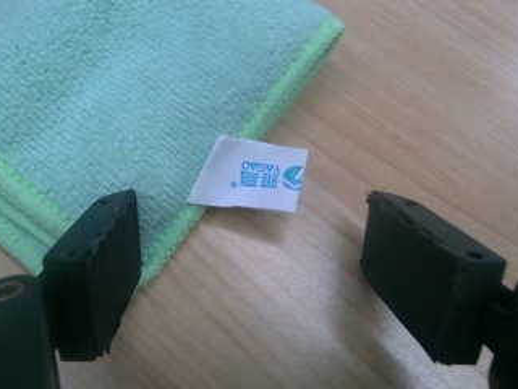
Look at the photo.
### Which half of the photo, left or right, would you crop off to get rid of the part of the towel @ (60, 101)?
left

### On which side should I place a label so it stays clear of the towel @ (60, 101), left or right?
right

